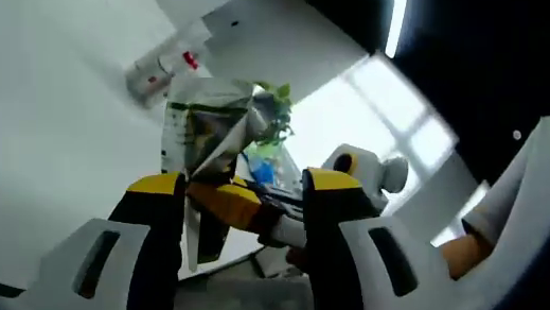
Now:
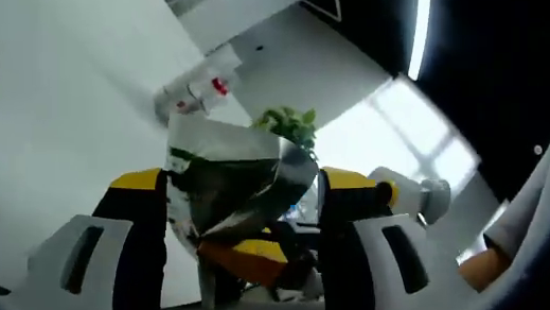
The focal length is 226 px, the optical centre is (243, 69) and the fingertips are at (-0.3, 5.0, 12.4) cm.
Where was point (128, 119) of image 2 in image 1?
[102, 97]
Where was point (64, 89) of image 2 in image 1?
[38, 71]
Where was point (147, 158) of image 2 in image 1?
[125, 137]
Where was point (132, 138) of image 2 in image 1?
[106, 116]
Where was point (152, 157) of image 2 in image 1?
[126, 135]
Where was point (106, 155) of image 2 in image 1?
[81, 135]
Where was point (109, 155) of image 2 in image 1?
[84, 134]
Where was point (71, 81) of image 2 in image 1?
[45, 62]
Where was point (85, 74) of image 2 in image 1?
[58, 55]
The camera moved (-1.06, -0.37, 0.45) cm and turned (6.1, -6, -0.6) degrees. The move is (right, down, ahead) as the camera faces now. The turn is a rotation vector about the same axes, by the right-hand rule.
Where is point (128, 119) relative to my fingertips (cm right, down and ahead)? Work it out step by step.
In image 1: (102, 97)
Lens distortion: too large to triangulate
Depth ≈ 30.4 cm
Right of the camera ≈ -17.4 cm
Down from the camera ≈ 7.6 cm
Offset = (right, down, depth) − fingertips = (-17.4, 7.6, 30.4) − (-0.3, 5.0, 12.4) = (-17.1, 2.6, 18.0) cm
Would the fingertips close on that exact spot? no
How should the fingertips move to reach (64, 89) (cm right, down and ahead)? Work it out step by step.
In image 1: (38, 71)
Lens distortion: too large to triangulate
Depth ≈ 20.0 cm
Right of the camera ≈ -20.9 cm
Down from the camera ≈ 2.4 cm
Offset = (right, down, depth) − fingertips = (-20.9, 2.4, 20.0) − (-0.3, 5.0, 12.4) = (-20.6, -2.6, 7.6) cm
Would the fingertips close on that exact spot? no
